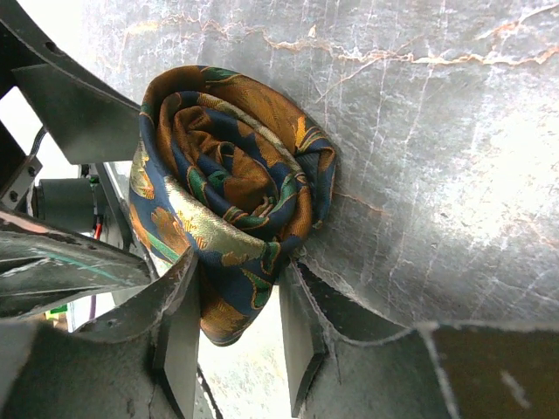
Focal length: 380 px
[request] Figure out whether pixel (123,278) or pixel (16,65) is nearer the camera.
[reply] Pixel (123,278)
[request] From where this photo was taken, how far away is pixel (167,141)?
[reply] 12.9cm
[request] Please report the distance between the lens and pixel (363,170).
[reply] 13.4cm
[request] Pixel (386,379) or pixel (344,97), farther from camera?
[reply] Pixel (344,97)
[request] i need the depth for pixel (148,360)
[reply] 3.1cm
